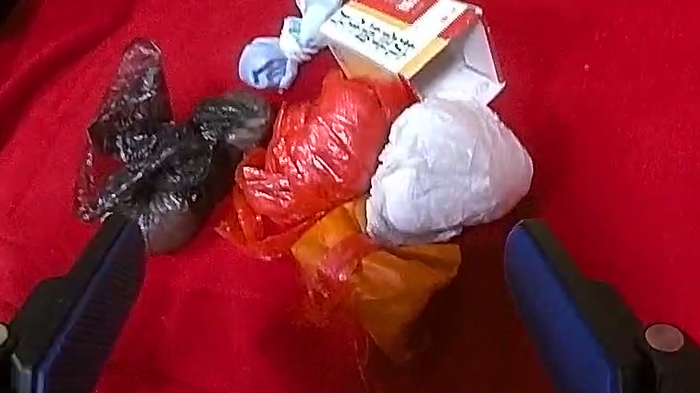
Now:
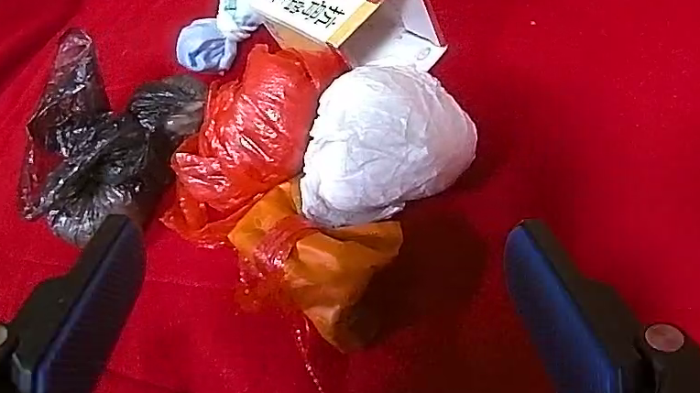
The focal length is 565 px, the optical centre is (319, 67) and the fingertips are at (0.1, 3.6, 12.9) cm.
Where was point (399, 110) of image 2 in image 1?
[465, 142]
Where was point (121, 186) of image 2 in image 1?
[179, 194]
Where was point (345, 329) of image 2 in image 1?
[402, 343]
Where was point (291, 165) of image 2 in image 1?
[358, 186]
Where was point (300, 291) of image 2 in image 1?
[363, 305]
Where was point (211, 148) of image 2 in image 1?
[279, 165]
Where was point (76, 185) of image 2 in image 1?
[134, 190]
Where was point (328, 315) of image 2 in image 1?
[388, 329]
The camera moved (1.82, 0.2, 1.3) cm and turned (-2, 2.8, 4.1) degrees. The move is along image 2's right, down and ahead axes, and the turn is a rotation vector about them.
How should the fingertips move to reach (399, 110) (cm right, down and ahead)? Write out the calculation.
Match in image 1: (465, 142)
Lens distortion: too large to triangulate
Depth by eye ≈ 19.0 cm
Right of the camera = (x − centre x) × depth ÷ focal length = (399 − 319) × 19.0 ÷ 565 = 2.7 cm
Down from the camera = (y − centre y) × depth ÷ focal length = (110 − 67) × 19.0 ÷ 565 = 1.4 cm
From the fingertips = (right, down, depth) − fingertips = (2.7, 1.4, 19.0) − (0.1, 3.6, 12.9) = (2.6, -2.2, 6.1) cm
If I closed now, would that point be between the fingertips? no
